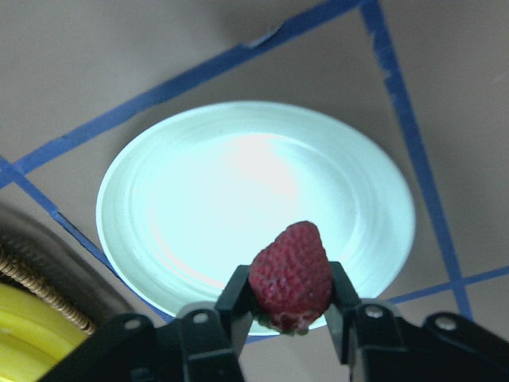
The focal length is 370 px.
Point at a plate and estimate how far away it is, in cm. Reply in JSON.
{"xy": [205, 187], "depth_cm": 23.3}
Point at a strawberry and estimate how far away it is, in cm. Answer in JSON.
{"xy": [290, 274], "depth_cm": 12.8}
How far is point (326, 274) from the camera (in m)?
0.134
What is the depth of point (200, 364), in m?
0.081
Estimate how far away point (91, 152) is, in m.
0.228
